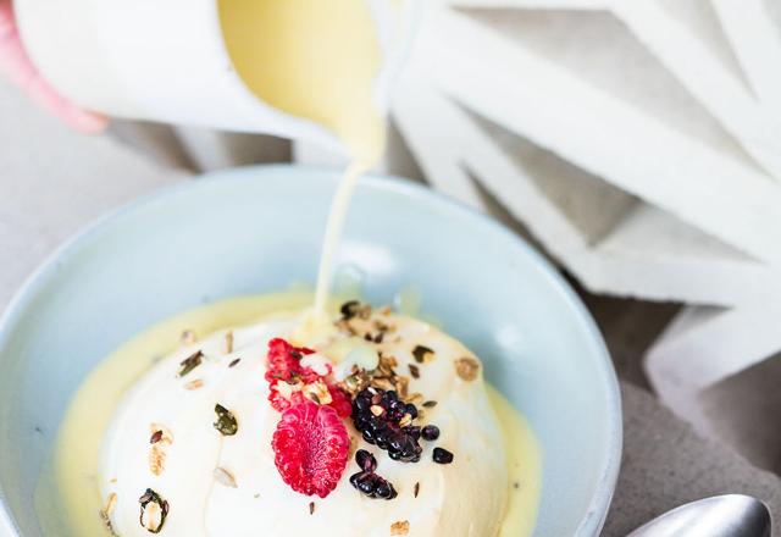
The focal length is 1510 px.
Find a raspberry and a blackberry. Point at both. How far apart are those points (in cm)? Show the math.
Raspberry: at (310, 448), depth ≈ 35.3 cm
Blackberry: at (388, 424), depth ≈ 36.0 cm
Difference across the image ≈ 1.9 cm
Depth difference = 36.0 − 35.3 = 0.7 cm
Distance = √(difference across the image² + depth difference²) = √(1.9² + 0.7²) = 2.0 cm
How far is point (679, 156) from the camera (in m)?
0.393
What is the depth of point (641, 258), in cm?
43.2
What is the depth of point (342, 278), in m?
0.437
